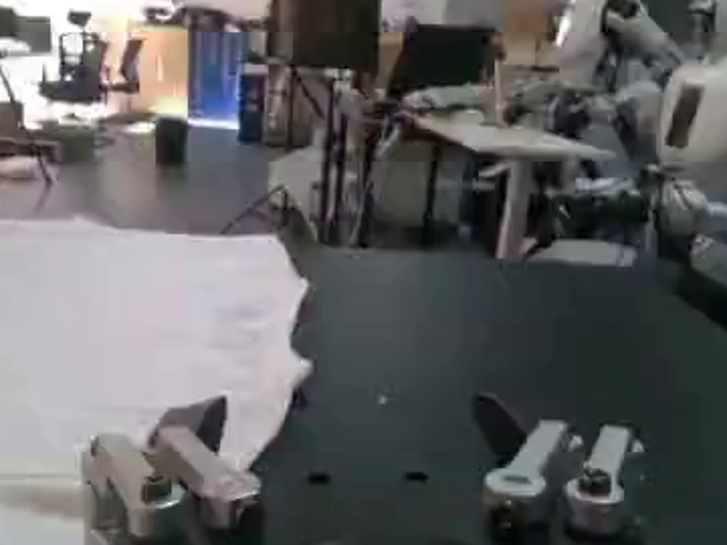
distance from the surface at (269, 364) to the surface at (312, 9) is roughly 205 centimeters
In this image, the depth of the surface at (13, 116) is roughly 491 centimeters.
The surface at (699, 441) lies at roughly 42 centimeters from the camera.
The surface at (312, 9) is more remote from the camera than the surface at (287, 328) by 174 centimeters.
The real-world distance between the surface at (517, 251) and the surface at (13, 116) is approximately 451 centimeters.
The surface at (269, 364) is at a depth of 45 centimeters.
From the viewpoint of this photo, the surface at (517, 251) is 184 centimeters away.
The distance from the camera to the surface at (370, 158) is 231 centimeters.
